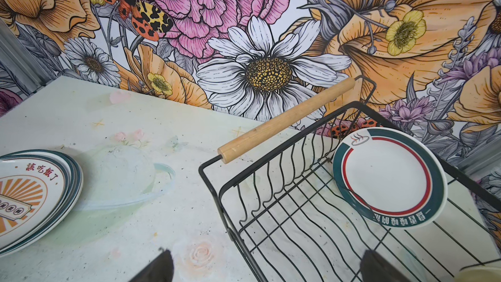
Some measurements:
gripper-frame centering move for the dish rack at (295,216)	2.3 inches right; 7.3 inches down
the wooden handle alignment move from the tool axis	1.1 inches right; 0.5 inches up
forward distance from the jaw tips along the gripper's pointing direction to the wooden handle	6.9 inches
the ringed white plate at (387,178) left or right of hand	right
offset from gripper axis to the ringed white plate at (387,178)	8.4 inches right; 4.1 inches down
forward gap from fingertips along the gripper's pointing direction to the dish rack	8.6 inches
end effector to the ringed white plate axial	8.6 inches
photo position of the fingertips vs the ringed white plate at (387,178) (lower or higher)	lower
